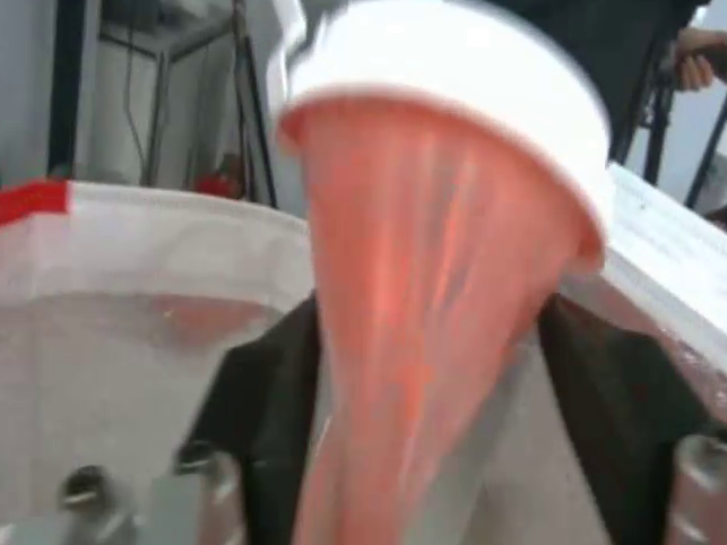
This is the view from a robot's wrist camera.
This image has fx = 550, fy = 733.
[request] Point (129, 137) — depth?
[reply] 5.6 ft
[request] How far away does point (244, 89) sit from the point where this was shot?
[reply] 8.6 ft
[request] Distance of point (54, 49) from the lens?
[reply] 3.8 ft
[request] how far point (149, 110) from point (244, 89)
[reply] 3.2 ft
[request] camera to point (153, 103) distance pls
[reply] 5.6 ft
